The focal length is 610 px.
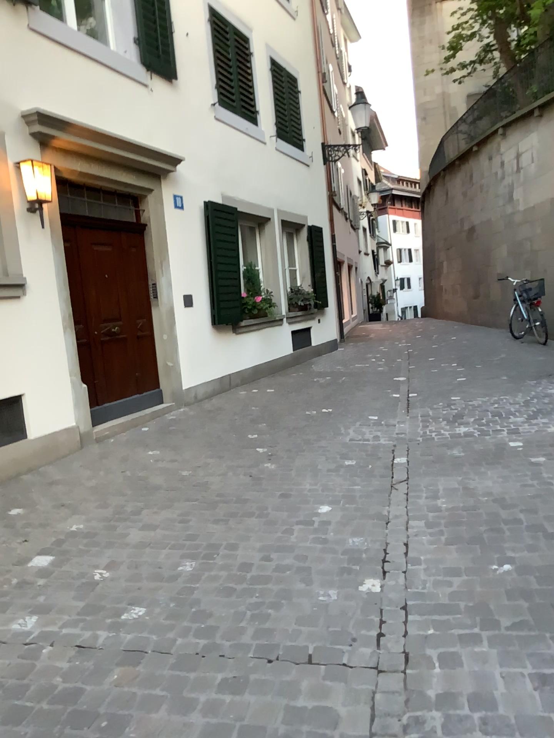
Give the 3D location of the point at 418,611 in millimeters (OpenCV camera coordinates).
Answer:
(568, 997, 2439)

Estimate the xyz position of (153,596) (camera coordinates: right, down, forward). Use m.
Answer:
(-0.54, 1.04, 2.69)

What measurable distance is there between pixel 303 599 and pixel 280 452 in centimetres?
224

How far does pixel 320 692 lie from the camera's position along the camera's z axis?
202 centimetres

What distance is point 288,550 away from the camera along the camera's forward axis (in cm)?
308

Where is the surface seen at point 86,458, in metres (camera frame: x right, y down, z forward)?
(-1.52, 0.78, 4.91)

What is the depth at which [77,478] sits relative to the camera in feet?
14.4

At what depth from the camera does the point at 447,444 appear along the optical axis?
15.3 ft

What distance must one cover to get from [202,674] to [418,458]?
2.65 m

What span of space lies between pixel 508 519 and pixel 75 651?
2171 mm

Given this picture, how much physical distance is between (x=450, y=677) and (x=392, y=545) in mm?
1050

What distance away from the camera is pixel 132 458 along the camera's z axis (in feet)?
15.8

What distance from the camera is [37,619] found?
2.56 m

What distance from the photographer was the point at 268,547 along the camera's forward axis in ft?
10.3

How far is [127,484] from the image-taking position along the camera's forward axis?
4.21 meters

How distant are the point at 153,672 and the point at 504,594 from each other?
141 cm

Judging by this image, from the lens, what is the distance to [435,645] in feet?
7.23
